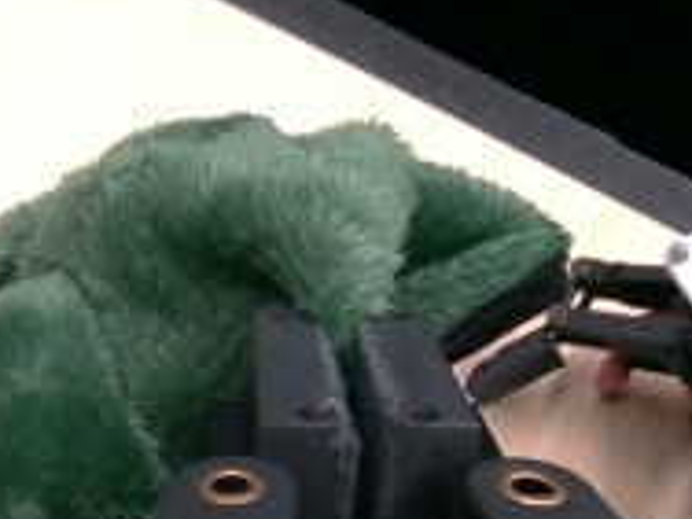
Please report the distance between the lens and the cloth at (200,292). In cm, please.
11.0 centimetres

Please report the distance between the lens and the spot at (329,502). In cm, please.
7.9 centimetres

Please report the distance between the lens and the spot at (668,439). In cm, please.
36.2 centimetres

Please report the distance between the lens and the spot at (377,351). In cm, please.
9.3 centimetres

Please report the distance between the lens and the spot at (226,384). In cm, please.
10.8 centimetres

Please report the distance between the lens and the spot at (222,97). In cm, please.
44.9 centimetres

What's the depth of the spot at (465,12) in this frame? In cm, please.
129.5 centimetres

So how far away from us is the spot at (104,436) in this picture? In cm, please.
9.9 centimetres

